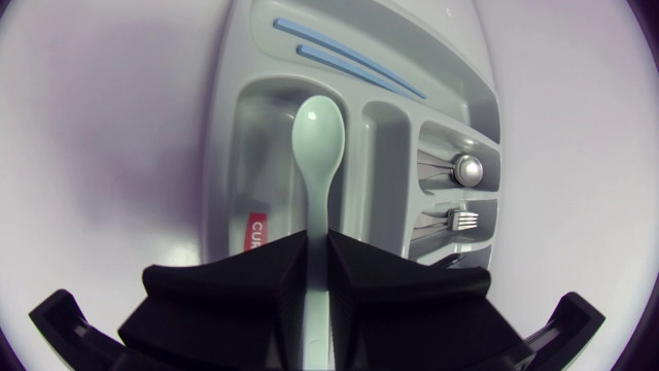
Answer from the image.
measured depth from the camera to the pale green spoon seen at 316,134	106 millimeters
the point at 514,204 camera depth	433 millimeters
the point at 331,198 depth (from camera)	127 millimeters
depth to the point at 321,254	92 millimeters
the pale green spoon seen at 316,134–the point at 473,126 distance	308 millimeters
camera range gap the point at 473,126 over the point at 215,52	181 millimeters
